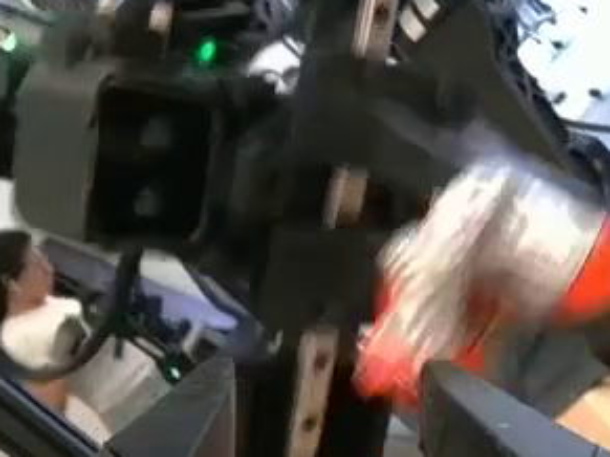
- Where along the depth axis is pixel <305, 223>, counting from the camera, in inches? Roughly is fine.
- The camera is 7 in from pixel <305, 223>.
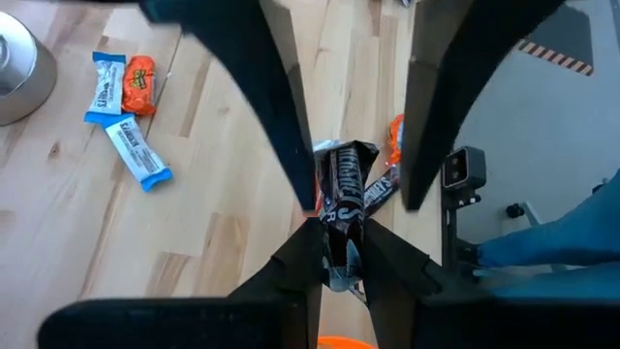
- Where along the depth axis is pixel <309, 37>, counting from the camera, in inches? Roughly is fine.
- The camera is 17 in from pixel <309, 37>.
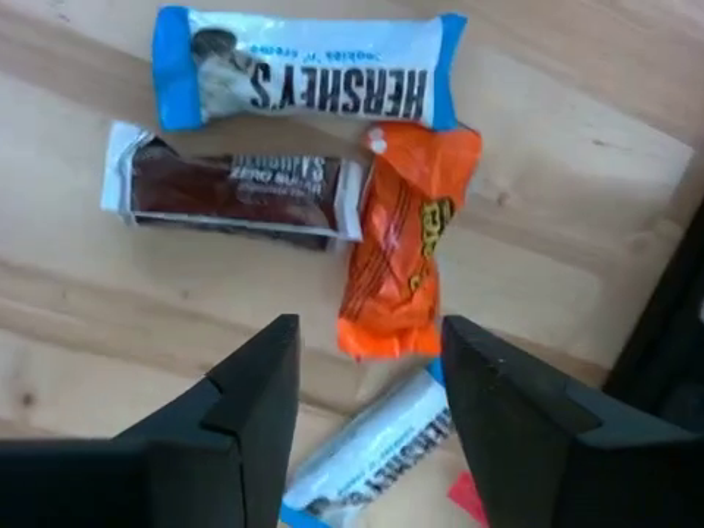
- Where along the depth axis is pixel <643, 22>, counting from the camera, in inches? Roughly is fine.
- The camera is 6 in from pixel <643, 22>.
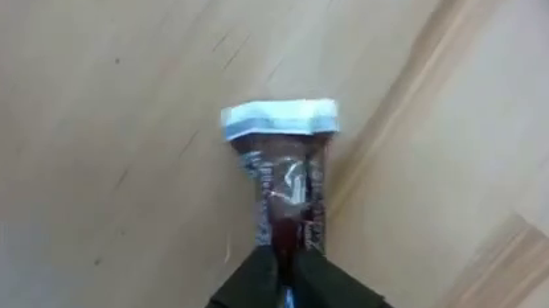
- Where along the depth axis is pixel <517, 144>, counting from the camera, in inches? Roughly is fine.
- The camera is 6 in from pixel <517, 144>.
